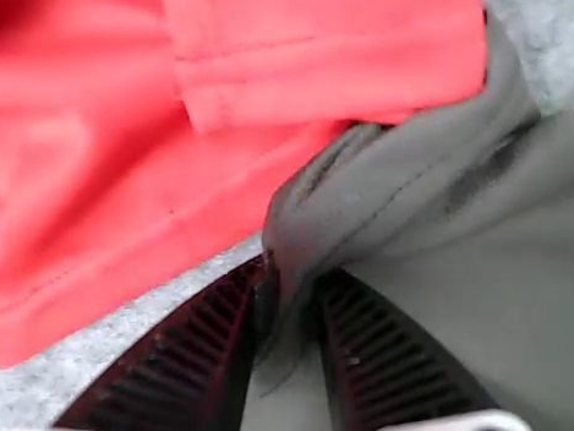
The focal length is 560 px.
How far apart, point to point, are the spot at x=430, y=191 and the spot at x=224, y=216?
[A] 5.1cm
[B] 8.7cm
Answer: A
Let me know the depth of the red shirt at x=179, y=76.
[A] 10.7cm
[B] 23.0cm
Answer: A
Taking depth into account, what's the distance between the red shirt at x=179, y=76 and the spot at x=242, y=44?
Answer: 1.4cm
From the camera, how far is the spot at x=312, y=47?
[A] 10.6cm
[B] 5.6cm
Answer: A
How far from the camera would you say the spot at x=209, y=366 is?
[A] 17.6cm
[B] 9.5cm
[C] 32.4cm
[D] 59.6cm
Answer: B
